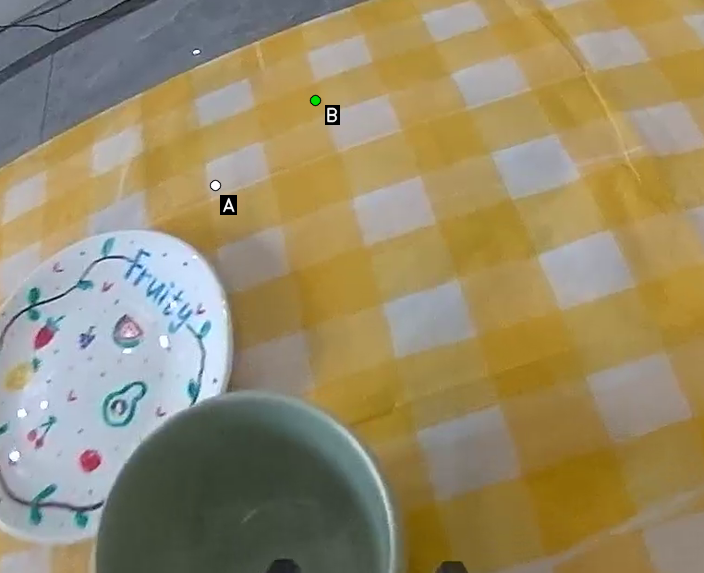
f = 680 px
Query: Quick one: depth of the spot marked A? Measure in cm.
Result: 33.0 cm
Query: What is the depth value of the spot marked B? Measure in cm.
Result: 34.3 cm
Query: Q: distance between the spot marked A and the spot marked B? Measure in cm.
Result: 6.6 cm
